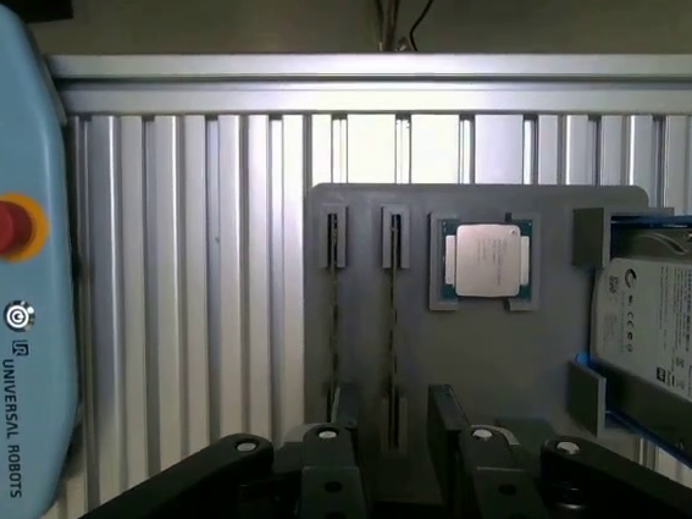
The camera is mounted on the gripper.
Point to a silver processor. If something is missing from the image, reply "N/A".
(488, 258)
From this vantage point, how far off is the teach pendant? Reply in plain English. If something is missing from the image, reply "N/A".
26.6 centimeters.
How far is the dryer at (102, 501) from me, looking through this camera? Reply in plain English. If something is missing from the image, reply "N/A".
N/A
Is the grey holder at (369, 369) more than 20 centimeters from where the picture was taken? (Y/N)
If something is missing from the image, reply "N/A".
Y
